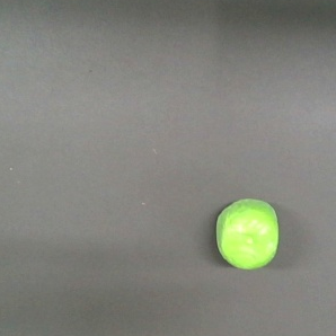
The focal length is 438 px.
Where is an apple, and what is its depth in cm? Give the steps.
Pixel: (247, 234)
Endpoints: (247, 199), (247, 269)
Size in pixels = 269 - 199 = 70 px
Physical size: about 7.6 cm
Depth = focal length * physical size / size in pixels = 438 * 7.6 / 70 = 47.6 cm
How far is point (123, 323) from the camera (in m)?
0.541
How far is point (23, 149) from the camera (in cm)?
51.6
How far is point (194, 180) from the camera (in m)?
0.514
